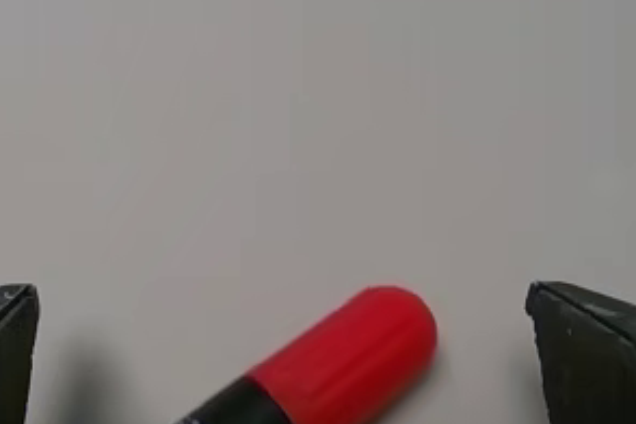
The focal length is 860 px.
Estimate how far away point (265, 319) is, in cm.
14.7
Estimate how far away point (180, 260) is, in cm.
15.1
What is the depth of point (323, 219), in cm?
15.7
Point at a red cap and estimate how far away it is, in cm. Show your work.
Location: (358, 358)
Opposite edges: (323, 321), (386, 408)
Apparent size = √((386 − 323)² + (408 − 321)²) = 107 px
Physical size ≈ 1.7 cm
Depth = focal length × physical size ÷ apparent size = 860 × 1.7 ÷ 107 = 13.7 cm
